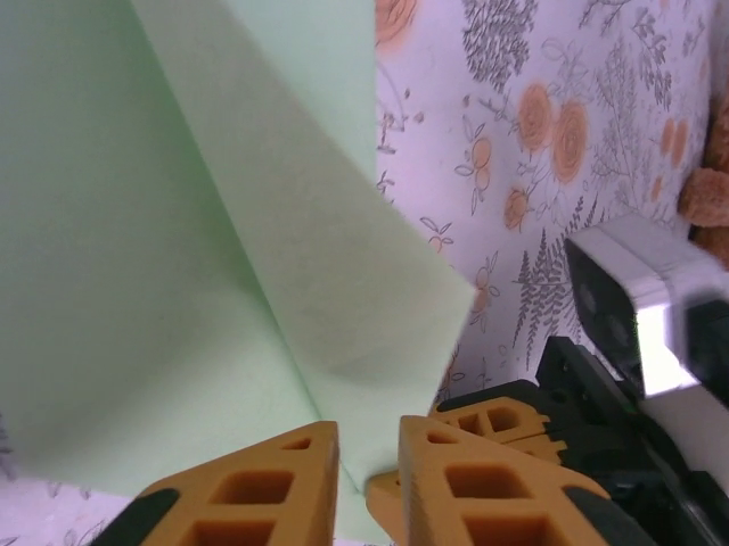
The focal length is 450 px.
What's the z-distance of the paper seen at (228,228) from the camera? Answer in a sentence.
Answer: The camera depth at the paper seen at (228,228) is 4.1 in.
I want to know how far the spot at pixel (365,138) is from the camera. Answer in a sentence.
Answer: From the viewpoint of this photo, the spot at pixel (365,138) is 5.1 in away.
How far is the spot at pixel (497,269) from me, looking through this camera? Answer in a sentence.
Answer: The z-distance from the camera to the spot at pixel (497,269) is 7.8 in.
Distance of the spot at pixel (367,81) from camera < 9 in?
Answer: Yes
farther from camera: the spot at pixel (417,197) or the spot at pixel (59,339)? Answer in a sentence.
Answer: Of the spot at pixel (417,197) and the spot at pixel (59,339), the one with the larger depth is the spot at pixel (417,197).
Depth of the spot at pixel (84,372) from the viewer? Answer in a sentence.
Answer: The distance from the camera to the spot at pixel (84,372) is 3.5 in.
